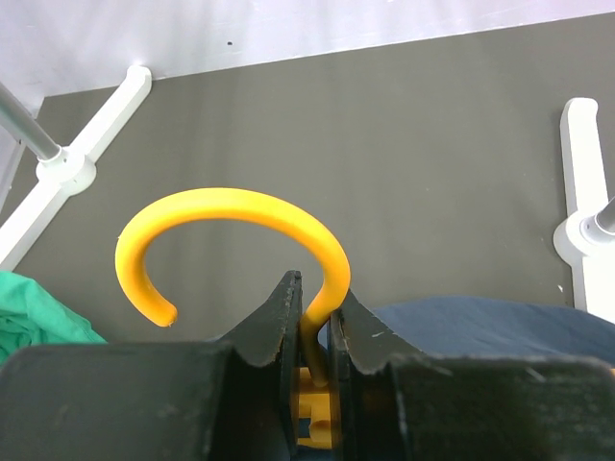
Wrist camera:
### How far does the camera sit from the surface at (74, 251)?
16.0 inches

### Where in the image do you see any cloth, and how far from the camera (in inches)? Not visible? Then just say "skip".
(480, 327), 12.0 inches

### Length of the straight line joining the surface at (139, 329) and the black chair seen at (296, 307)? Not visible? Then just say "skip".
skip

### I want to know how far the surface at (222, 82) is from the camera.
21.1 inches

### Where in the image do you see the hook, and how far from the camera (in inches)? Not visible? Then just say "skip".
(232, 206), 3.4 inches

